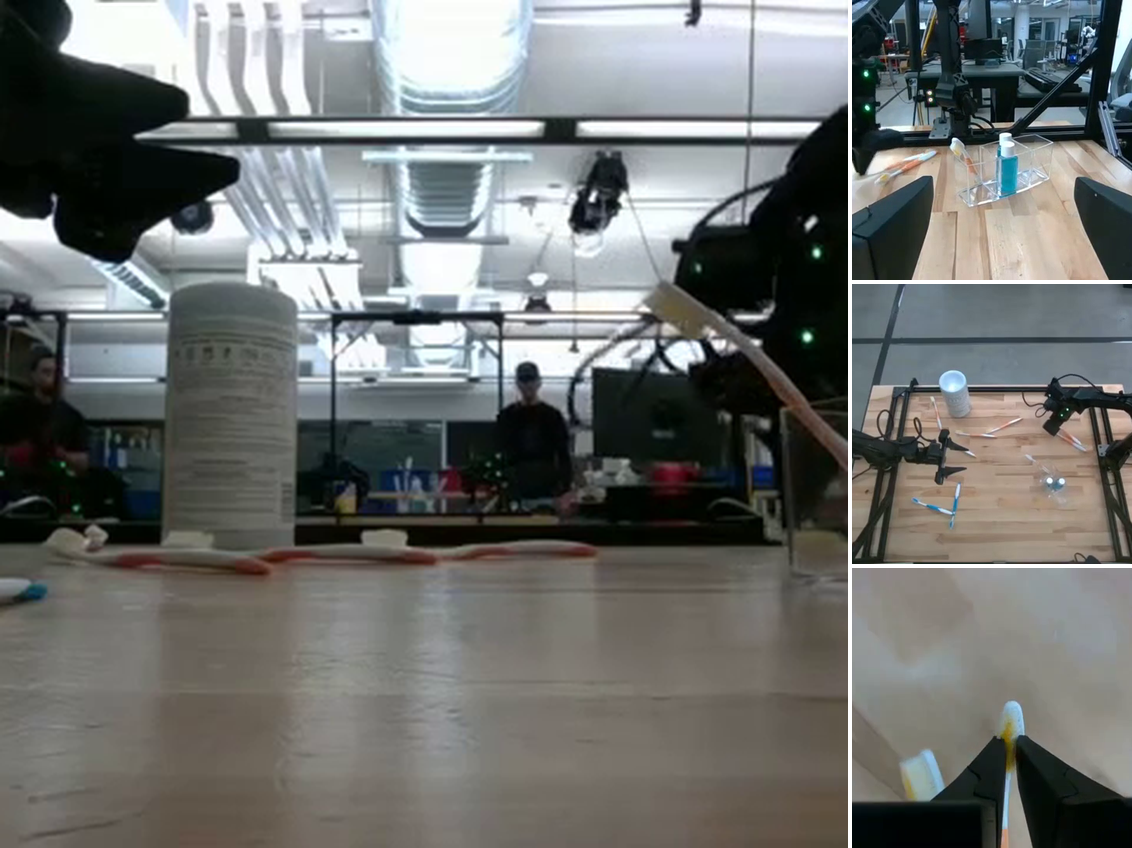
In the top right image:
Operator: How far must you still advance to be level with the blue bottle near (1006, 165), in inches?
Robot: around 11.0 inches
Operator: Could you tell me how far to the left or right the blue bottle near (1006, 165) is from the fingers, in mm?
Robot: right by 29 millimetres
